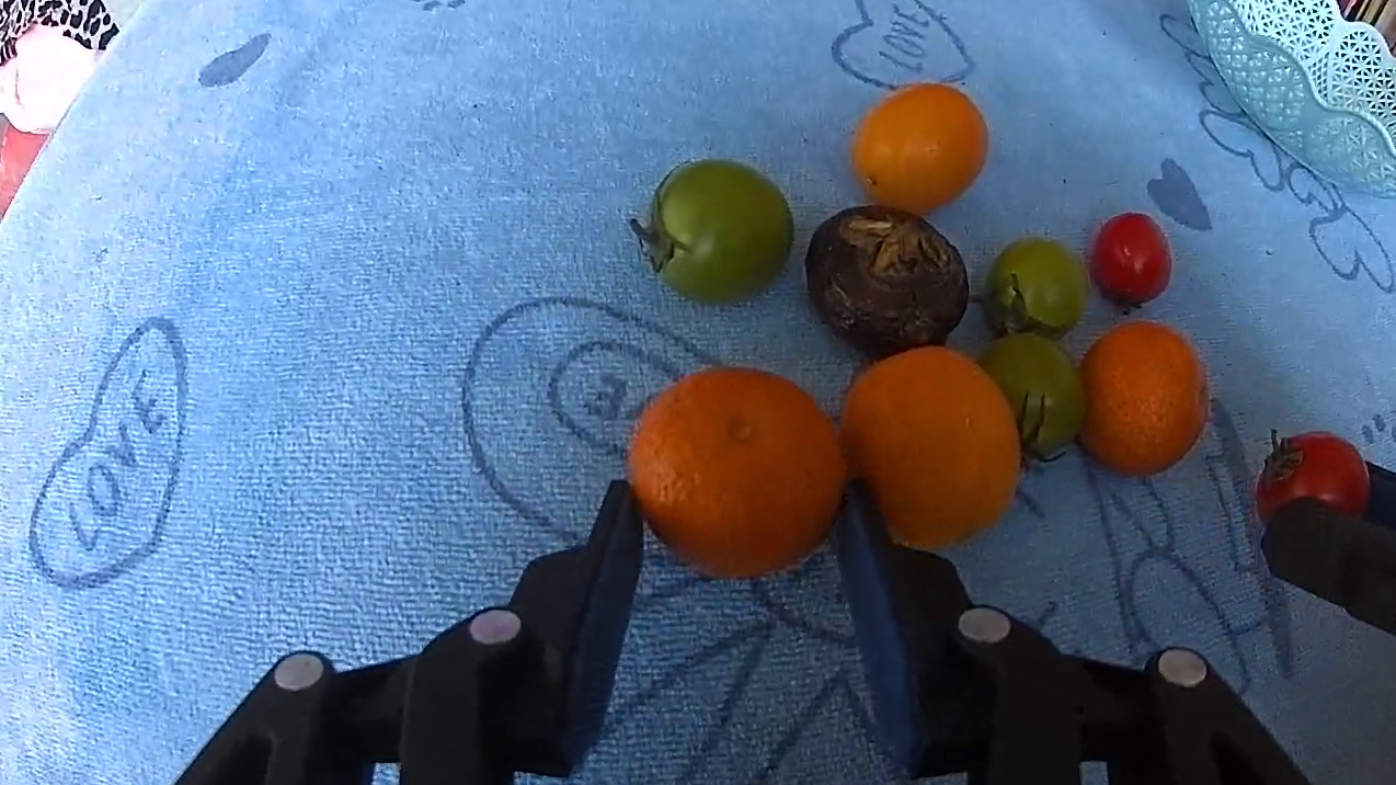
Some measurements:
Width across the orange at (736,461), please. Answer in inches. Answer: 1.4 in
